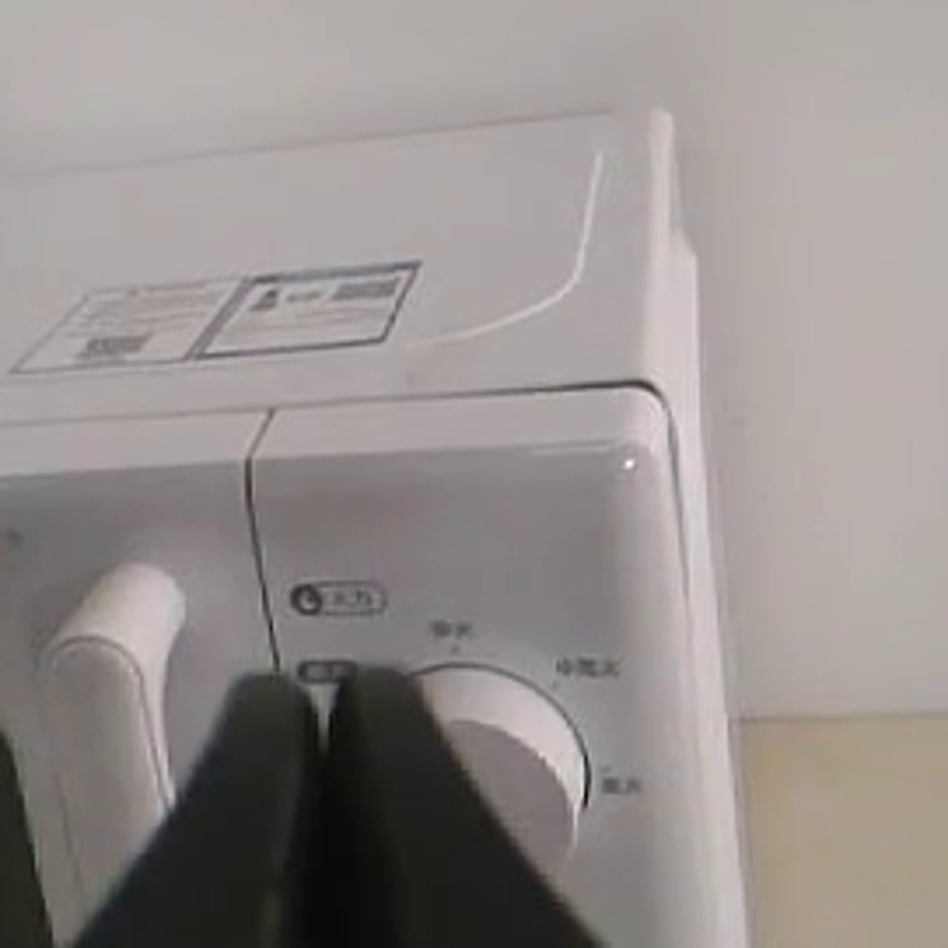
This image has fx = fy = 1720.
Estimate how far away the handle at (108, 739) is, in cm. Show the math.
Physical size ≈ 2.1 cm
Opposite edges: (53, 736), (164, 742)
Size in the image = sqrt((164 - 53)^2 + (742 - 736)^2) = 111 px
Distance = focal length * physical size / size in the image = 1720 * 2.1 / 111 = 32.5 cm
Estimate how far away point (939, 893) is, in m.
0.567
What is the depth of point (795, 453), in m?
0.638
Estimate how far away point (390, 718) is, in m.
0.107
